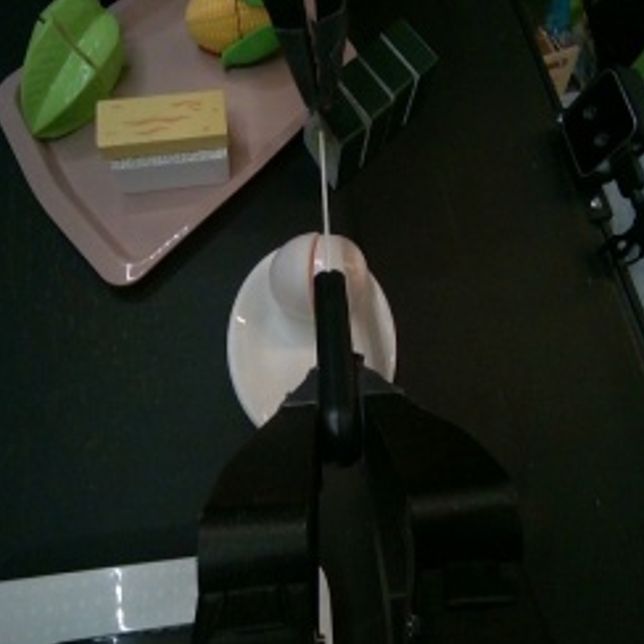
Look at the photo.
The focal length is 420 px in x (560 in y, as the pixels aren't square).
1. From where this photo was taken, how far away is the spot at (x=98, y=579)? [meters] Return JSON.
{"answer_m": 0.179}
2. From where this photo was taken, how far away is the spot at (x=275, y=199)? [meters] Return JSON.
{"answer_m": 0.278}
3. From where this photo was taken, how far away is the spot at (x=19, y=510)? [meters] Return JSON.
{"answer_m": 0.218}
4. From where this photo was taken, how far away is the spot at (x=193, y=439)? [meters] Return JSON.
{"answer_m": 0.233}
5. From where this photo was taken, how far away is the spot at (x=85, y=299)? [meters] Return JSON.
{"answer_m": 0.251}
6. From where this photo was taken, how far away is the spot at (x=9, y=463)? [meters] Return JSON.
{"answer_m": 0.224}
